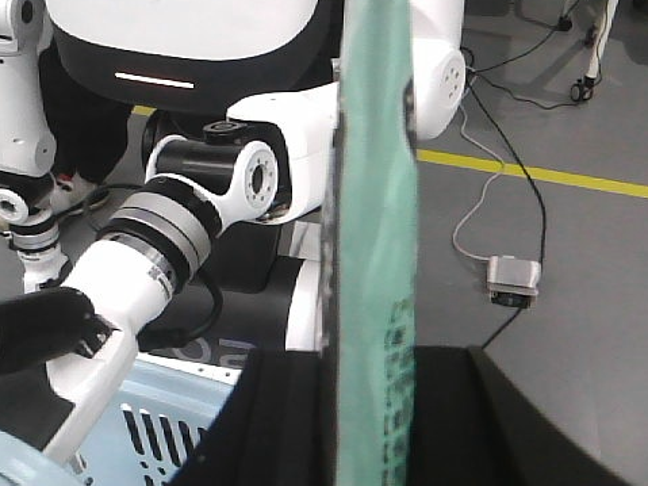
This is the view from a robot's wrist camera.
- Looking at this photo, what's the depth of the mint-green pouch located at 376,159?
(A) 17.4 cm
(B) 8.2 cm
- B
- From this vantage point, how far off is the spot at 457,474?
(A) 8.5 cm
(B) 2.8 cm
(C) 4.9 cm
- A
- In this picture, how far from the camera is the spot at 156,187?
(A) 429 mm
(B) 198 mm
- A
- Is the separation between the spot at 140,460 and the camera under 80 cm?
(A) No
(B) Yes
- B
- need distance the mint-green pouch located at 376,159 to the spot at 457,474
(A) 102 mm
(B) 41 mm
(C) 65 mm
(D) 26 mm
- B
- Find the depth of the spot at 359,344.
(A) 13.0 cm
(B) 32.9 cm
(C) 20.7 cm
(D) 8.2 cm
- D
